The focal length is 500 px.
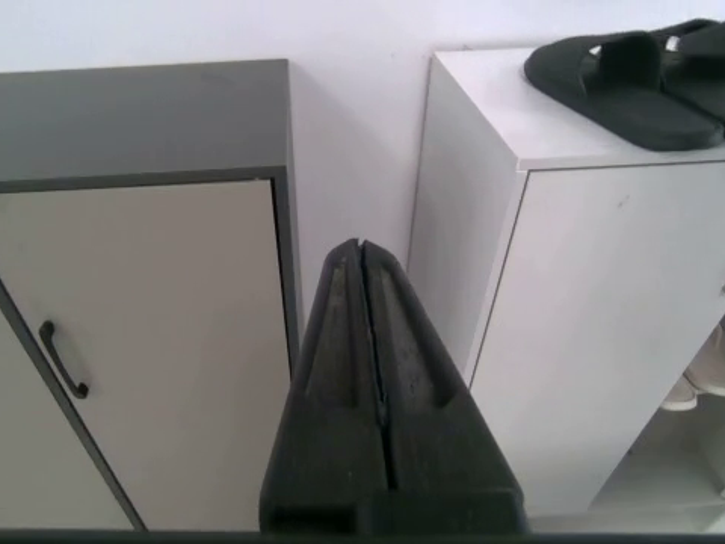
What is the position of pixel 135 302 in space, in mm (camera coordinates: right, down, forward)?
(-197, 27, 410)

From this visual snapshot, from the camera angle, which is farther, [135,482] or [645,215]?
[135,482]

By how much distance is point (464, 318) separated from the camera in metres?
0.496

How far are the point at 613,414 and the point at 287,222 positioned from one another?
1.485 ft

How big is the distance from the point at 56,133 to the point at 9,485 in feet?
1.480

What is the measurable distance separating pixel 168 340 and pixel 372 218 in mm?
347

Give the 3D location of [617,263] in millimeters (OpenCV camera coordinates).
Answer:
(215, -7, 436)

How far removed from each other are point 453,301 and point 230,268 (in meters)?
0.243

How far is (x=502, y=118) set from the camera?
0.423 m

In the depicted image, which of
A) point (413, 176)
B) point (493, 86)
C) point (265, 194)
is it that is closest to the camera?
point (265, 194)

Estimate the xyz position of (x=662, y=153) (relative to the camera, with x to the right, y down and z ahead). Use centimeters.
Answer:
(22.0, -8.7, 38.1)

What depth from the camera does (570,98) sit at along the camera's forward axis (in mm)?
436

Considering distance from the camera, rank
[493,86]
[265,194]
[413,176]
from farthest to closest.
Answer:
1. [413,176]
2. [493,86]
3. [265,194]

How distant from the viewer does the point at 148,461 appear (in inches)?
22.17

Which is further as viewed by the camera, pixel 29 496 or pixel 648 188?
pixel 29 496

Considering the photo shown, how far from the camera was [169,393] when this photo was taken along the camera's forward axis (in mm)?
491

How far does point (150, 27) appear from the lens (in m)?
0.511

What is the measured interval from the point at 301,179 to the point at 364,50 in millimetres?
176

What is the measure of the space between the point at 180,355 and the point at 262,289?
4.57 inches

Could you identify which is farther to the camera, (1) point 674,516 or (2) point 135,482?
(1) point 674,516

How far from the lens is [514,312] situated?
1.506ft

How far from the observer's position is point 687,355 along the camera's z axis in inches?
20.84

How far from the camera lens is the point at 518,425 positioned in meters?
0.584
